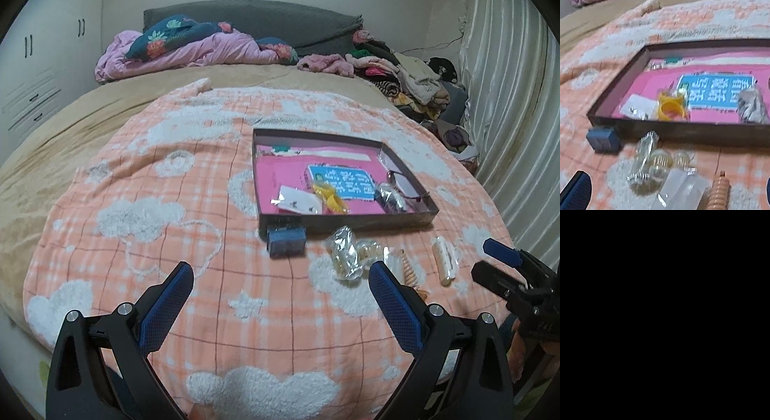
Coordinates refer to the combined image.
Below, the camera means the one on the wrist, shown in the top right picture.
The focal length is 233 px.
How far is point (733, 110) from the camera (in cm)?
31.2
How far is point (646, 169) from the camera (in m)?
0.249
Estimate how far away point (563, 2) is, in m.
2.308
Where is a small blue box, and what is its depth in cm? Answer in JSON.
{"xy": [603, 140], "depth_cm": 29.1}
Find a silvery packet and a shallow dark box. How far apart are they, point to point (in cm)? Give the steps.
Silvery packet: pixel (751, 102), depth ≈ 26.9 cm
Shallow dark box: pixel (704, 134), depth ≈ 26.7 cm
Gap in the image plane ≈ 6.9 cm
Depth gap = 26.9 - 26.7 = 0.2 cm
Distance = √(gap in the image plane² + depth gap²) = √(6.9² + 0.2²) = 6.9 cm
